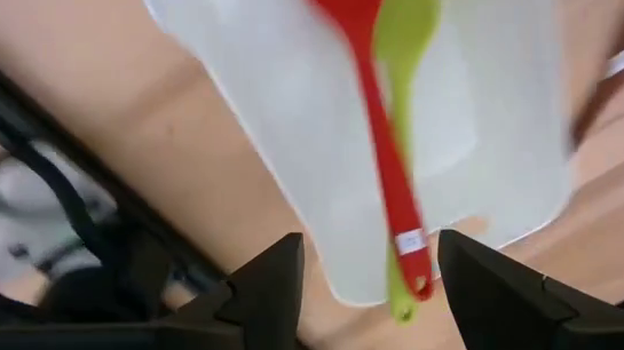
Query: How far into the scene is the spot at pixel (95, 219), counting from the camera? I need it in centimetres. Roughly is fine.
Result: 20
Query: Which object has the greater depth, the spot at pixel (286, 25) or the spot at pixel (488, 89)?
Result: spot at pixel (488, 89)
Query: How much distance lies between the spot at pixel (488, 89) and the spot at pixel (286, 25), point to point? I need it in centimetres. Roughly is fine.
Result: 14
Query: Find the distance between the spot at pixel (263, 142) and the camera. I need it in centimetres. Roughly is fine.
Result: 24
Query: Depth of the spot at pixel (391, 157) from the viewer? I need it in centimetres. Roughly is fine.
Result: 20
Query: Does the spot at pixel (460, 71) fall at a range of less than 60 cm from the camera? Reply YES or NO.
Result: YES
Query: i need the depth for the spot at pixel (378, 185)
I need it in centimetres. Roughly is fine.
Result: 26
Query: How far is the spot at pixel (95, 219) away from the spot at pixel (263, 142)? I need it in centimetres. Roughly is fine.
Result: 10
